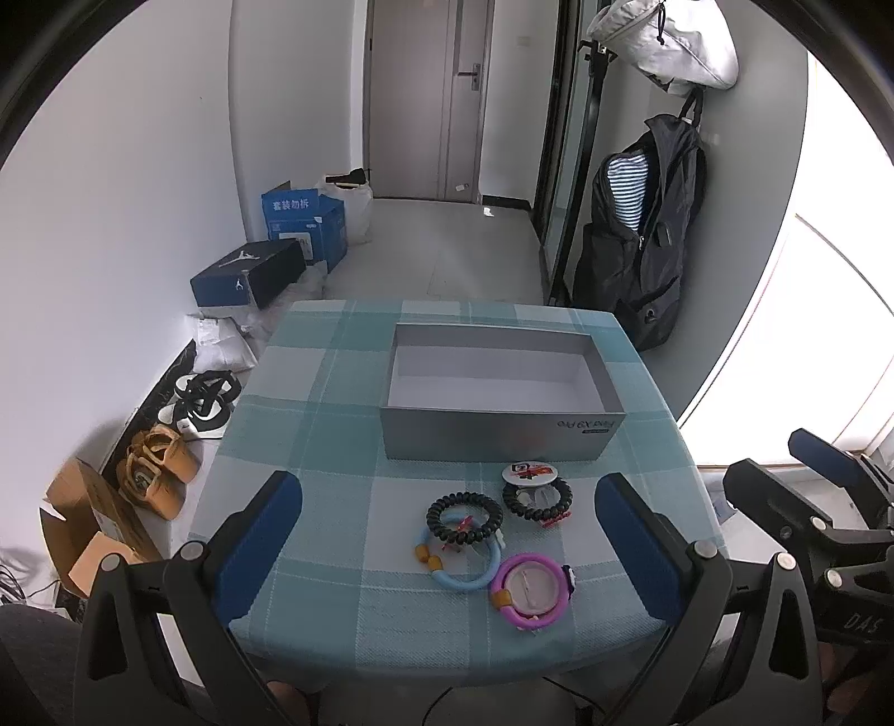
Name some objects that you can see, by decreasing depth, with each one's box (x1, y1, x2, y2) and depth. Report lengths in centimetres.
1. white bag: [316, 177, 373, 246], 142.5 cm
2. blue cardboard box: [261, 184, 347, 272], 120.4 cm
3. white bag: [193, 318, 258, 373], 88.0 cm
4. blue cardboard box: [191, 239, 306, 309], 86.0 cm
5. black and white sandal: [174, 371, 242, 404], 76.6 cm
6. black and white sandal: [158, 389, 231, 441], 69.1 cm
7. tan shoe: [132, 424, 200, 483], 60.7 cm
8. black backpack: [572, 88, 706, 351], 50.2 cm
9. gray open box: [381, 323, 625, 462], 32.2 cm
10. black coiled hair tie: [502, 478, 573, 522], 24.3 cm
11. black coiled hair tie: [426, 492, 503, 545], 20.5 cm
12. light blue hair tie: [415, 513, 501, 592], 20.2 cm
13. purple hair tie: [489, 553, 573, 631], 18.5 cm

